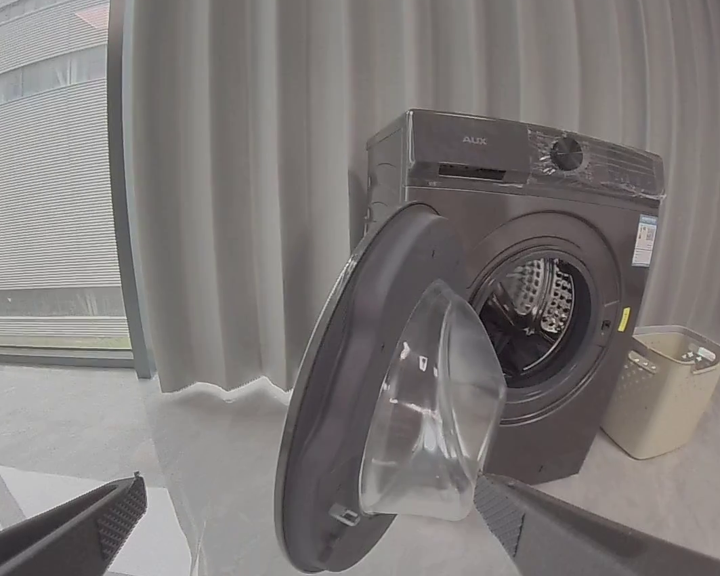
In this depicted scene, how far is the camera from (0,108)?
87.5cm

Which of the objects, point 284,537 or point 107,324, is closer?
point 284,537

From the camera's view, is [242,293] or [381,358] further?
[242,293]

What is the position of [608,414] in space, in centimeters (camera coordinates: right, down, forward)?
(84.9, 40.7, 102.9)

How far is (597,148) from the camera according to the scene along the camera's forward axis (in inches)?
23.07

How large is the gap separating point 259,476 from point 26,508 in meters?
0.63

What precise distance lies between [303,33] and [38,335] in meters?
1.69

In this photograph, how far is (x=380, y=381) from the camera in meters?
0.29

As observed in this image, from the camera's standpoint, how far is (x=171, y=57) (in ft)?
2.75

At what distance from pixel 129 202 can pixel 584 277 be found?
4.186ft

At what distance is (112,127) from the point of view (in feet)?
3.04

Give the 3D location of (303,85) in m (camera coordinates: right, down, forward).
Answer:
(-0.149, -0.602, 0.947)

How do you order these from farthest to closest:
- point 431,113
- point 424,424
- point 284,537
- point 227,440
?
point 227,440 → point 431,113 → point 424,424 → point 284,537

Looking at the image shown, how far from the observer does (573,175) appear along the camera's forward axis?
0.58 m

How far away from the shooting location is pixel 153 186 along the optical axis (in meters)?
0.92

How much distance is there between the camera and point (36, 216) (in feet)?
3.42

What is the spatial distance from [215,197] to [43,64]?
3.222 ft

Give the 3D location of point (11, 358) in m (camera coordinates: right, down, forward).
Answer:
(-1.614, 0.323, 1.126)

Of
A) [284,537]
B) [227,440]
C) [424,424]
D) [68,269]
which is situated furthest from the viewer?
[68,269]

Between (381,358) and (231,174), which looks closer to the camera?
(381,358)

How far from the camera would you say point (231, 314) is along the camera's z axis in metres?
1.09

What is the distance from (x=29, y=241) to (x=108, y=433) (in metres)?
0.92

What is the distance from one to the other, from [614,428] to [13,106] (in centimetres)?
250.9
